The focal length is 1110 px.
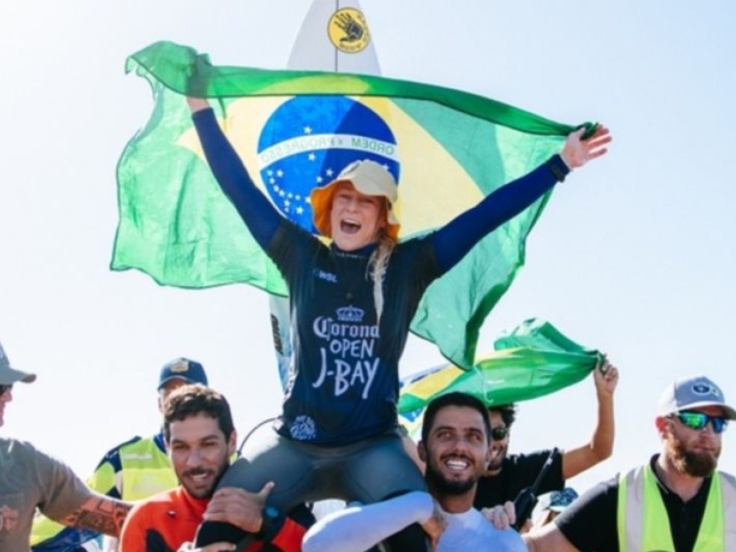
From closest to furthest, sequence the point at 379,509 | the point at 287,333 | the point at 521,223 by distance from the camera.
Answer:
the point at 379,509
the point at 521,223
the point at 287,333

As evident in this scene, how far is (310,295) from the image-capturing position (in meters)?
4.41

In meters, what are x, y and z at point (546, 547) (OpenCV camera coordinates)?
(0.81, 1.23, 4.99)

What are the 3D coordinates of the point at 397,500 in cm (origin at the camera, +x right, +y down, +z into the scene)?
(10, 76, 372)

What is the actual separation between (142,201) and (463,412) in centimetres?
210

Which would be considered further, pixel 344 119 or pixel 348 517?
pixel 344 119

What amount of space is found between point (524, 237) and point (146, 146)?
6.44 ft

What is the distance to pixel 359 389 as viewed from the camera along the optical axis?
4263mm

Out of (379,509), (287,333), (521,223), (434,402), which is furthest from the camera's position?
(287,333)

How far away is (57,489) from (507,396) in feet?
9.09

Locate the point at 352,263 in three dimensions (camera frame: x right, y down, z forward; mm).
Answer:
(-63, -52, 4457)

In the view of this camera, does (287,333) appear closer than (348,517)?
No

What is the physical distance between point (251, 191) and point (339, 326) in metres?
0.72

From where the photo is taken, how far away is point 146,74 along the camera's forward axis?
16.2ft

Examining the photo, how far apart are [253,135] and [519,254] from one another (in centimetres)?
152

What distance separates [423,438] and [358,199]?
1.01 metres

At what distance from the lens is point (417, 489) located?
12.8 feet

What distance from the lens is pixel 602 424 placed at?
5.81 m

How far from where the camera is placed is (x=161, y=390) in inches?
254

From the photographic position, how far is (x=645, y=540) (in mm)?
4841

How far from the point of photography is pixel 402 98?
5.54 metres

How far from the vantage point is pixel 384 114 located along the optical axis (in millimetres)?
5768

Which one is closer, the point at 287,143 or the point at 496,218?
the point at 496,218
